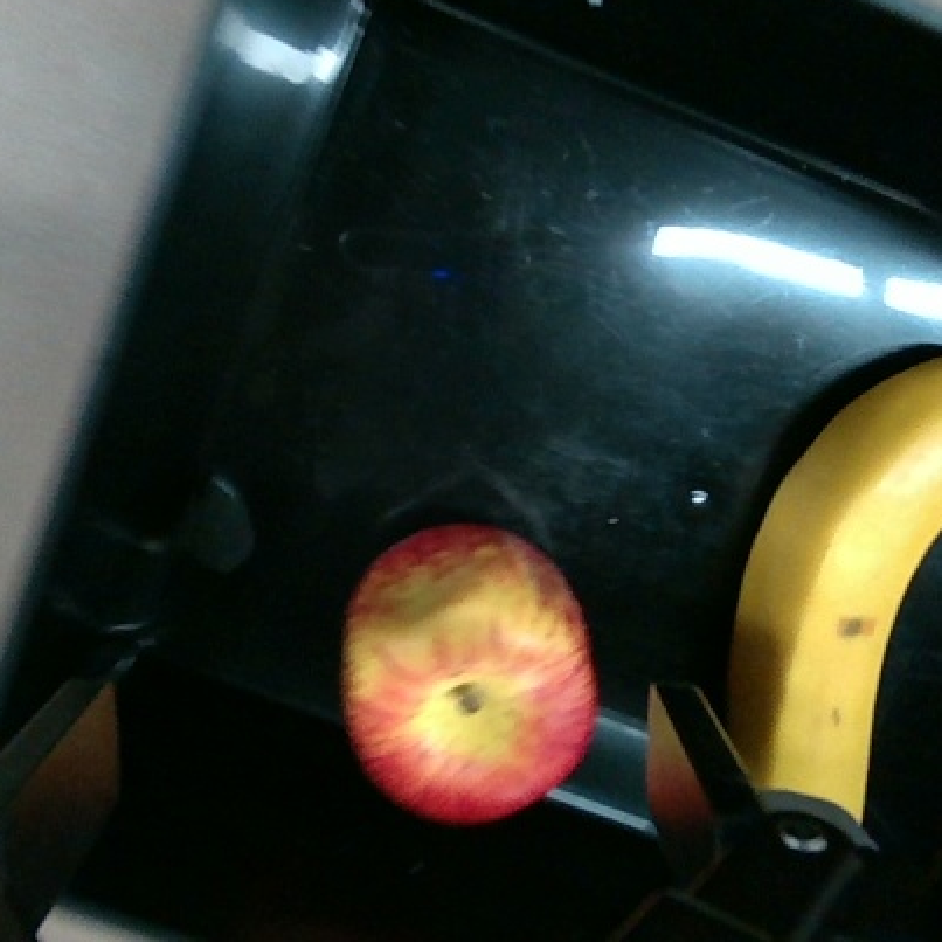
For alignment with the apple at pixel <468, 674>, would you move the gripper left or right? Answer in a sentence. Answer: Measured against the claw, the apple at pixel <468, 674> lies right.
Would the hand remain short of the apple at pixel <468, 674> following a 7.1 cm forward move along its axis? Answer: no
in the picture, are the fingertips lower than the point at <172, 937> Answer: No.
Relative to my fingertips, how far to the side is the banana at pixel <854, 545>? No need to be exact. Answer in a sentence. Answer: With respect to the gripper tips, the lateral displacement of the banana at pixel <854, 545> is 12 cm right.
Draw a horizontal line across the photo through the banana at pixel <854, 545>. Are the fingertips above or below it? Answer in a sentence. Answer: In the photo, the fingertips are below the banana at pixel <854, 545>.
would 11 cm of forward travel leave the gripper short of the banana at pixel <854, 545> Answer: no
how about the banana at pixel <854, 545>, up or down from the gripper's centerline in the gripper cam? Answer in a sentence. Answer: Going by the hand-eye camera, the hand must shift toward the banana at pixel <854, 545> up.
